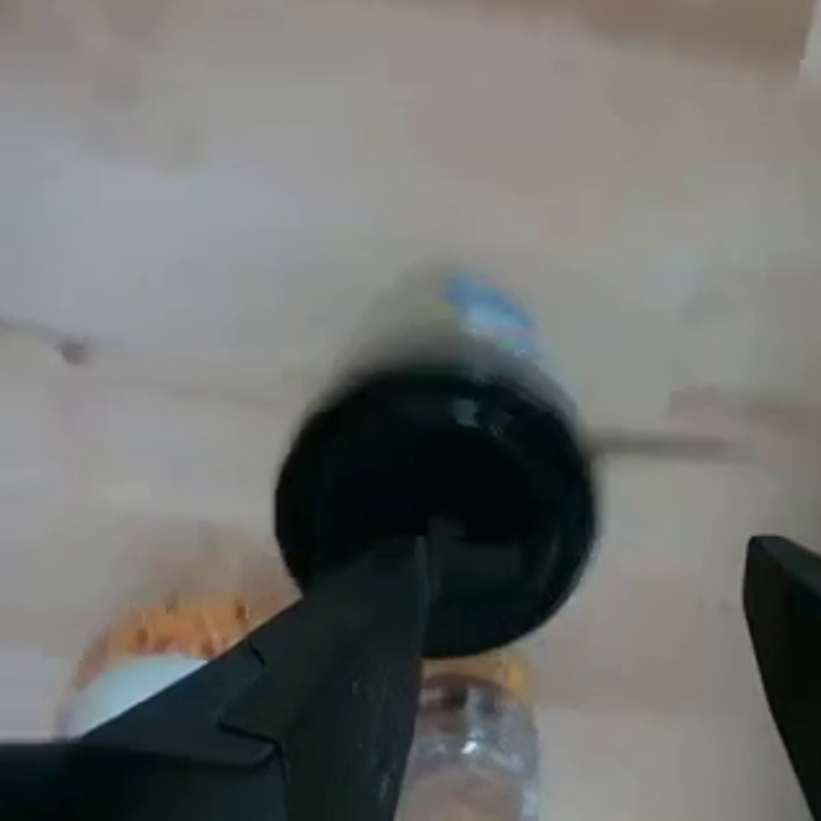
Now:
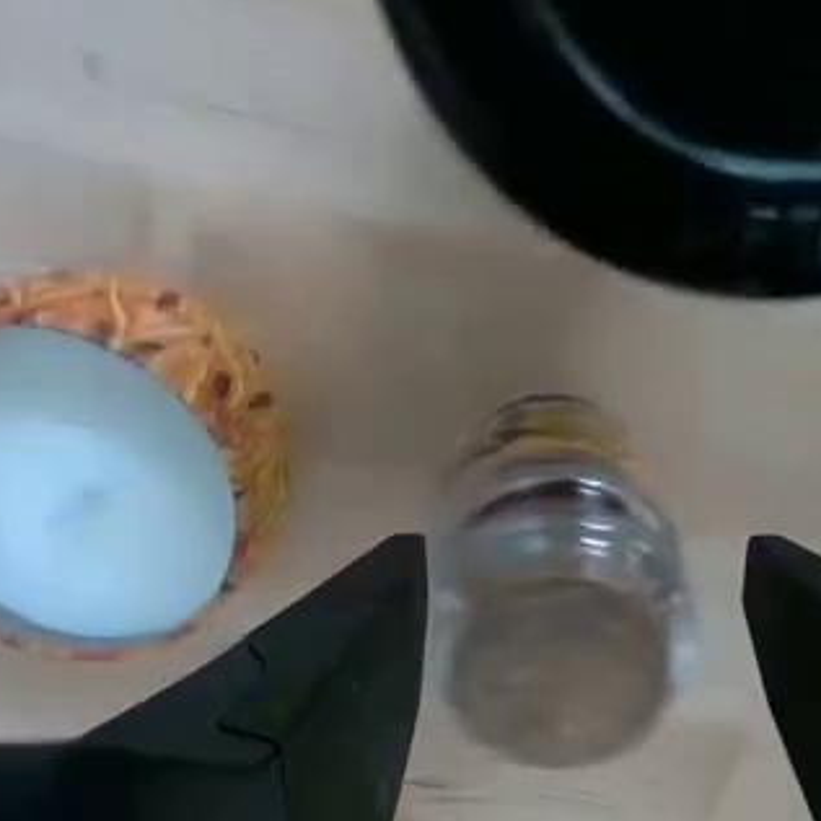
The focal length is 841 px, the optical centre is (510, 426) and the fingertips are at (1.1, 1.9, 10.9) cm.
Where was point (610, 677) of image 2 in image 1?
out of view
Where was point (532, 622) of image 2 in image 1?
[437, 792]
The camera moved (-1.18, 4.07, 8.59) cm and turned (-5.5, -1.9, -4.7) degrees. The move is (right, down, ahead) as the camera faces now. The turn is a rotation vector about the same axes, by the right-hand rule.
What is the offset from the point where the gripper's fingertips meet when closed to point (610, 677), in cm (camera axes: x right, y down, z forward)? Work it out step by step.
Match in image 1: out of view, so can't triangulate
Estimated depth ≈ 10.9 cm
Right of the camera = (x - centre x) * depth / focal length = (610 - 510) * 10.9 / 841 = 1.3 cm
Down from the camera = (y - centre y) * depth / focal length = (677 - 426) * 10.9 / 841 = 3.3 cm
Offset = (right, down, depth) - fingertips = (1.3, 3.3, 10.9) - (1.1, 1.9, 10.9) = (0.2, 1.4, 0.0) cm
Between the fingers? maybe
